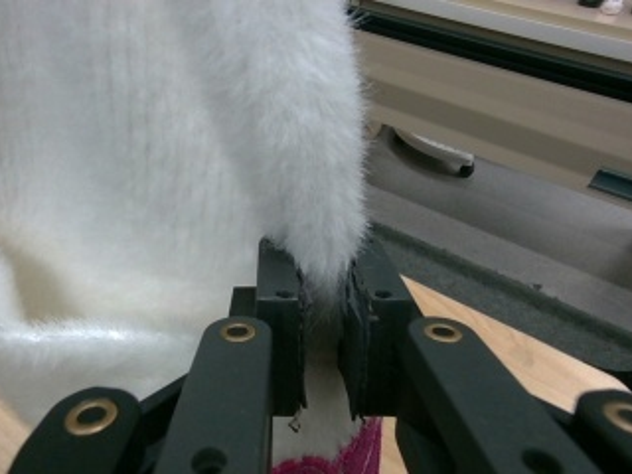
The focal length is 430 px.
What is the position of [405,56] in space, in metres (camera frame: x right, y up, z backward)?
(0.269, 0.547, -1.323)

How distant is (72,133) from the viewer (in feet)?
0.422

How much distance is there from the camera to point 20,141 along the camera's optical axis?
136 millimetres

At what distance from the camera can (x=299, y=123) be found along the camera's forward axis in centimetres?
9.0

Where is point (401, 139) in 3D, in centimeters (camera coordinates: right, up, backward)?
(40.0, 46.2, -206.7)

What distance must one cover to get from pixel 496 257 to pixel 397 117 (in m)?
0.576

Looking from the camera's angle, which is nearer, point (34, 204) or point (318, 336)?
point (318, 336)

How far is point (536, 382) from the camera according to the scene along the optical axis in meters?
0.421

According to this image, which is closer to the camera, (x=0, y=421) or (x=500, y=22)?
(x=0, y=421)

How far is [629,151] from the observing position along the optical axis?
1169 mm

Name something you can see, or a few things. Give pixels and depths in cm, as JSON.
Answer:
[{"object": "white knit", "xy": [107, 149], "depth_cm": 12.5}]

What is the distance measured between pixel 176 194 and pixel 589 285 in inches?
64.08

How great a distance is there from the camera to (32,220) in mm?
152

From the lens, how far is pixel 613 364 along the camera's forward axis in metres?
1.231

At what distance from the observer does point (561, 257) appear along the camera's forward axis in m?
1.543

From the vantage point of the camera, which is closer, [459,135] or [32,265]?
[32,265]

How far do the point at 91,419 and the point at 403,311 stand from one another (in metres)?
0.055
